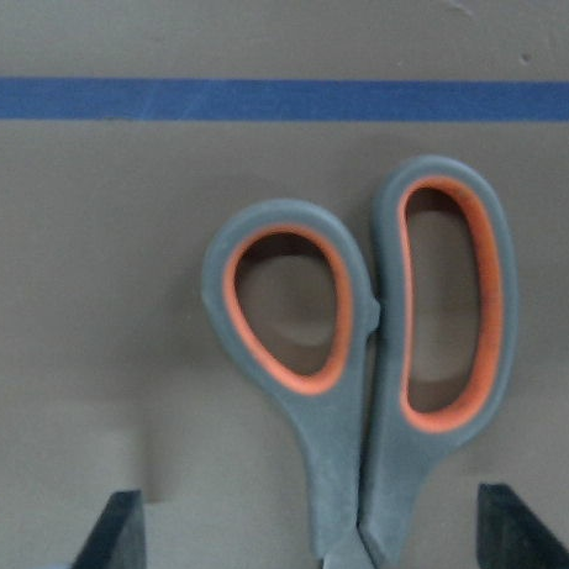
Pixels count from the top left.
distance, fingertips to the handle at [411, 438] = 0.036 metres.
